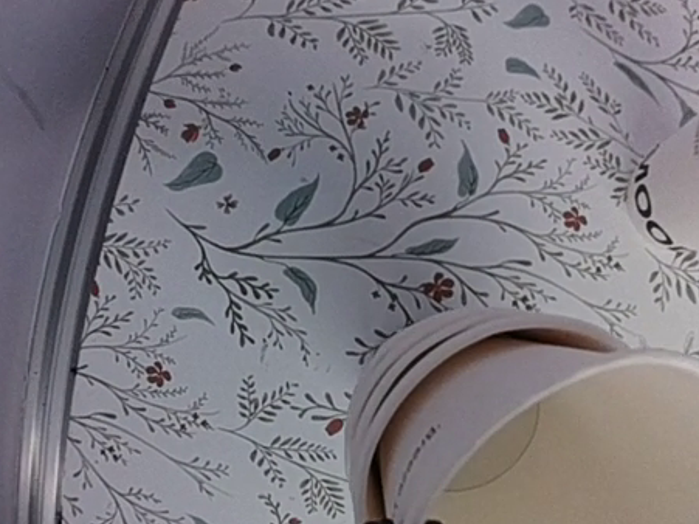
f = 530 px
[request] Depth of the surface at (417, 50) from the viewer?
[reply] About 29.8 centimeters from the camera.
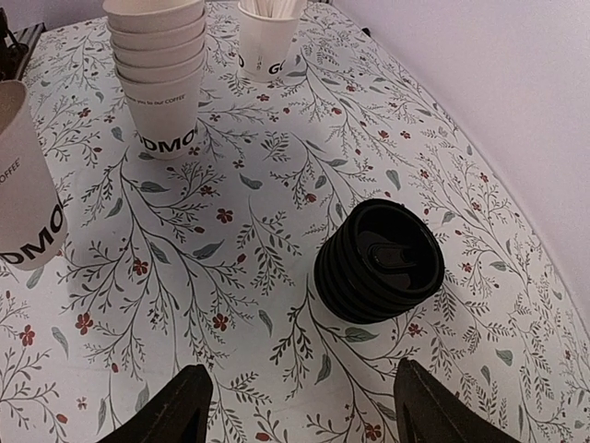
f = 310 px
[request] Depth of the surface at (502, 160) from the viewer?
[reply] About 45.3 centimeters from the camera.
